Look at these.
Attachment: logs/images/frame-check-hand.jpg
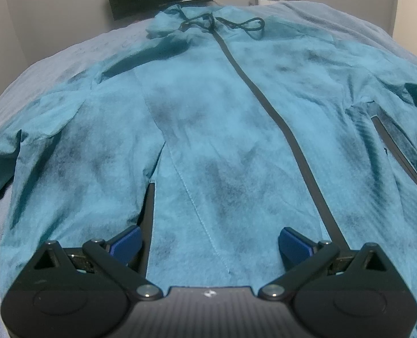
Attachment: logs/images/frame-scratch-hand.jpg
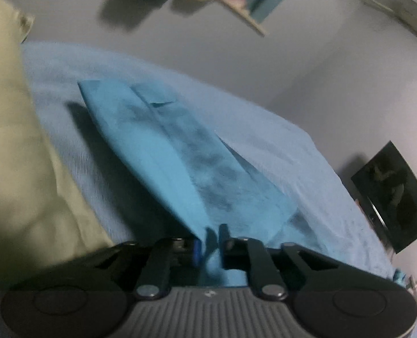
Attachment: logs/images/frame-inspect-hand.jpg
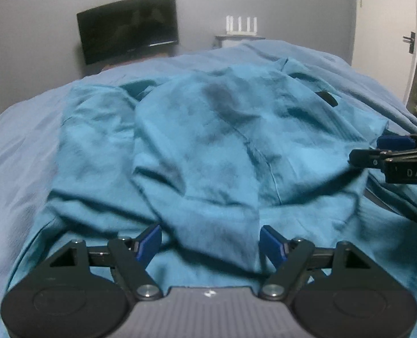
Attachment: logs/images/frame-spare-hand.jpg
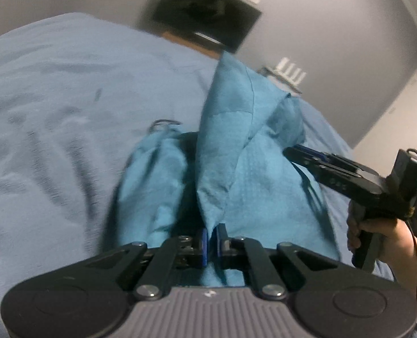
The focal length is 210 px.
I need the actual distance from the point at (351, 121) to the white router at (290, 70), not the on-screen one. 1289 millimeters
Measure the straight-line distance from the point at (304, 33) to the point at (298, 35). 84 millimeters
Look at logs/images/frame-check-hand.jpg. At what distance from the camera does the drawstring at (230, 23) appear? 428 millimeters
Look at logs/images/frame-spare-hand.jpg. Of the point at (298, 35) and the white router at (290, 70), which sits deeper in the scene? the white router at (290, 70)
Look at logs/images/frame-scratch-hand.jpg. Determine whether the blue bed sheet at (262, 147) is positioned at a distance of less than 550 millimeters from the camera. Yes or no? yes
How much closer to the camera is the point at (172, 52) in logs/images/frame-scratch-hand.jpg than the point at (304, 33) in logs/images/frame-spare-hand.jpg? 447 millimeters
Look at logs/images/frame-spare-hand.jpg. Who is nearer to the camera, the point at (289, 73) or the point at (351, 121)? the point at (289, 73)
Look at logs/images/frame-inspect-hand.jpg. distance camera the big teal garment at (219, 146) 268 millimeters
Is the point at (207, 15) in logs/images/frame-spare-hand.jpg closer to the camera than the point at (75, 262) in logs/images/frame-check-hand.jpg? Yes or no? no
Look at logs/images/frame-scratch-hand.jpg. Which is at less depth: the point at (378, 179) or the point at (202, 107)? the point at (202, 107)
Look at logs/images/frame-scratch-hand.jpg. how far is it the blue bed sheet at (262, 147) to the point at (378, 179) 1594 millimeters
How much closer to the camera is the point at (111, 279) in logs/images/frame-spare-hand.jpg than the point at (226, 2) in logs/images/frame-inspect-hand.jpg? 1476 millimeters
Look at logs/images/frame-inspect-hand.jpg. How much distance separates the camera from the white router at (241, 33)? 1735 millimeters
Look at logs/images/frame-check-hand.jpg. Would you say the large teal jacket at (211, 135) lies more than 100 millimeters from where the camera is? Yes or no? yes
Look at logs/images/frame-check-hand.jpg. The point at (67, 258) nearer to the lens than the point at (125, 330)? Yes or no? no
